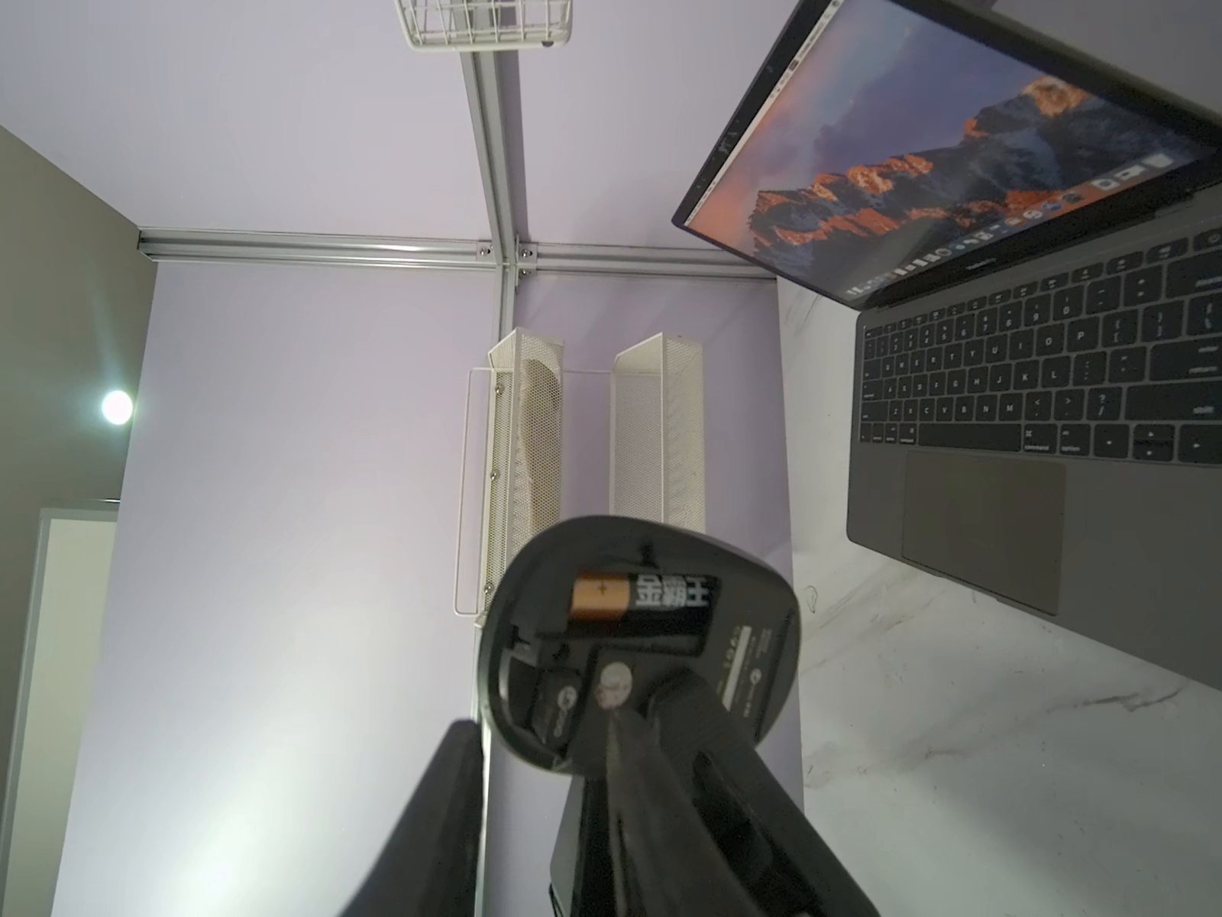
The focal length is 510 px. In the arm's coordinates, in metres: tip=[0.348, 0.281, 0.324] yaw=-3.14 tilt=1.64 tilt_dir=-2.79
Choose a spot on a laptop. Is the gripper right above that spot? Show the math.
Laptop: at (1041, 221)
Going straight down, the gripper lands: right of the image
Gap right in the image: about 0.291 m, ignoring height (the point only appears left of the landing spot because of the viewpoint)
Gap up in the image: about 0.030 m
Image right, in the arm's axes = (cos(yaw), sin(yaw)) = (cos(-3.14), sin(-3.14)) = (-1.000, -0.002)
Image up, in the arm's axes = (-sin(yaw), cos(yaw)) = (0.002, -1.000)
Move = gap right * image right + gap up * image up = 0.291 * (-1.000, -0.002) + 0.030 * (0.002, -1.000) = (-0.291, -0.031) m
Target = tip + move = (0.348, 0.281) + (-0.291, -0.031) = (0.057, 0.250) m
Distance to move = sqrt((-0.291)^2 + (-0.031)^2) = 0.293 m
Lined up (within 0.02 m)? 0.293 >= 0.02, so no
